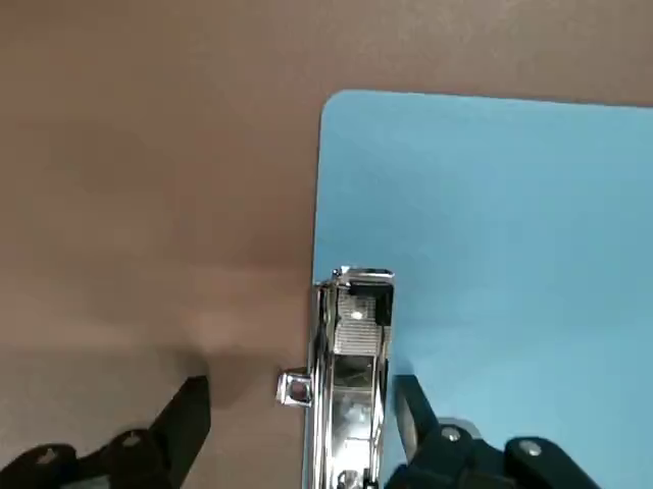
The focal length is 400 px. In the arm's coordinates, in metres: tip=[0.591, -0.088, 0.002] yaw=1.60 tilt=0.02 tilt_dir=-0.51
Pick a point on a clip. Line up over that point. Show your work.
Clip: pixel (352, 383)
Where the gripper would land: (306, 384)
Offset right in the image ≈ 0.018 m
Offset up in the image ≈ 0.005 m
Image right, in the arm's axes = (cos(yaw), sin(yaw)) = (cos(1.60), sin(1.60)) = (-0.029, 1.000)
Image up, in the arm's axes = (-sin(yaw), cos(yaw)) = (-1.000, -0.029)
Move = offset right · image right + offset up · image up = 0.018 · (-0.029, 1.000) + 0.005 · (-1.000, -0.029) = (-0.006, 0.018) m
Target = tip + move = (0.591, -0.088) + (-0.006, 0.018) = (0.585, -0.070) m
Distance to move = √((-0.006)² + 0.018²) = 0.019 m
Lined up before moving (within 0.02 m)? 0.019 < 0.02, so yes
